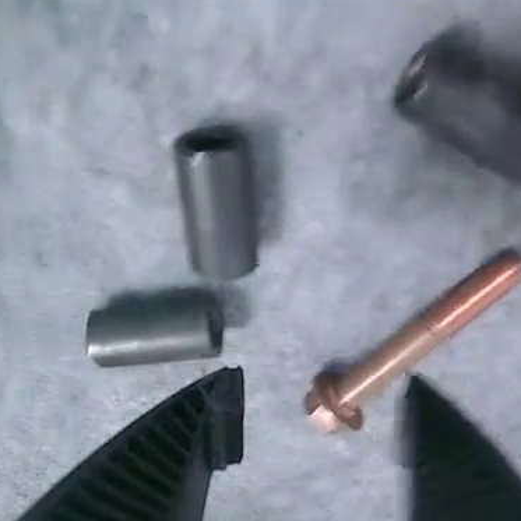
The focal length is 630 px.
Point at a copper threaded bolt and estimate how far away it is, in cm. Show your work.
Pixel: (335, 397)
Edge pixels: (314, 423), (505, 250)
Span in pixels = sqrt((505 - 314)**2 + (423 - 250)**2) = 258 px
Physical span ~ 7.2 cm
Distance = focal length * physical span / span in pixels = 630 * 7.2 / 258 = 17.6 cm
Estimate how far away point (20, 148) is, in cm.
15.4
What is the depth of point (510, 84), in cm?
13.9
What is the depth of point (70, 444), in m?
0.217
